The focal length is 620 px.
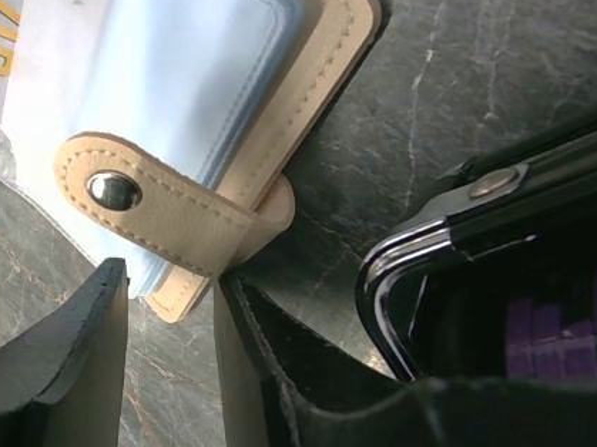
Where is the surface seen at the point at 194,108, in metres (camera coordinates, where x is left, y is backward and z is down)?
(0.021, -0.123, -0.023)

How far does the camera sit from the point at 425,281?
0.079 metres

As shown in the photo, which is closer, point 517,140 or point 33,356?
point 33,356

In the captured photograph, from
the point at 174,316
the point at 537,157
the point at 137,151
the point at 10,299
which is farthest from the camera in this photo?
the point at 10,299

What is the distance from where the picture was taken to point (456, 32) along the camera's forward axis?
10.1 cm

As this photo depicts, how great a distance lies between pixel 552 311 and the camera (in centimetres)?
7.7

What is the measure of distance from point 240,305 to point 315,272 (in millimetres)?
33

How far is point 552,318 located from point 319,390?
1.07 inches

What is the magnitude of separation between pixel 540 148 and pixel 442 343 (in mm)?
28

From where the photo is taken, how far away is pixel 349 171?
12.2 cm

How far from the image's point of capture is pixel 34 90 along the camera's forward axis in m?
0.137

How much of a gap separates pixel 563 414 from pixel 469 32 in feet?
0.248

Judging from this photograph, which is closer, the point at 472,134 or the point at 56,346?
the point at 56,346

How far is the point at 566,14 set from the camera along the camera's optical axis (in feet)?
0.304

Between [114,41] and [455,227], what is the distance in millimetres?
82

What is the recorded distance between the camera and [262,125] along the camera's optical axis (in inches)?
4.72

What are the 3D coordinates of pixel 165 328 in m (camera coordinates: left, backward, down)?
(0.039, -0.178, 0.031)

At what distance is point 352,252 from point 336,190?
0.014 m

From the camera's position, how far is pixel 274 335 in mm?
95

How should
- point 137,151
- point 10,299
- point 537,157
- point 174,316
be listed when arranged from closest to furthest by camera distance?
point 537,157 → point 137,151 → point 174,316 → point 10,299

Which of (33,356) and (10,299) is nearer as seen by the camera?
(33,356)

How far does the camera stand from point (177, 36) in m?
0.116

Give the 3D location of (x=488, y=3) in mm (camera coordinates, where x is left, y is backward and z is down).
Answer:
(-27, -96, -33)
